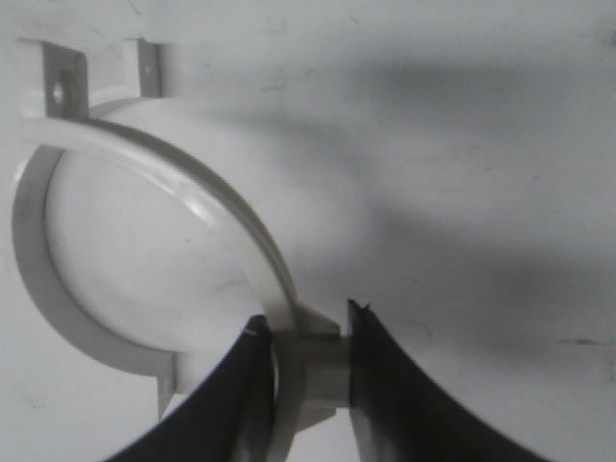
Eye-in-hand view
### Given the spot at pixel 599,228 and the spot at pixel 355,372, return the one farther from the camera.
The spot at pixel 599,228.

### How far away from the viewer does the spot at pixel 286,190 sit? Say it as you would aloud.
Twenty centimetres.

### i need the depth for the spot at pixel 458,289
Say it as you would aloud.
Twenty centimetres.

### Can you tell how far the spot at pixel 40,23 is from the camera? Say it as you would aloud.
Nineteen centimetres.

